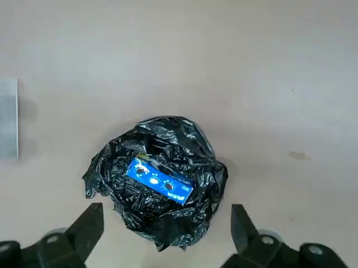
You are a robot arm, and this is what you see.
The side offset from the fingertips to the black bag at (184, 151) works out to 1.4 cm right.
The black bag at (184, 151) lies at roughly 52.3 cm from the camera.
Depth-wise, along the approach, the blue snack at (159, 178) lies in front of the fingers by 40.3 cm.
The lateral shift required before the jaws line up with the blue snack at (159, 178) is 5.2 cm left.
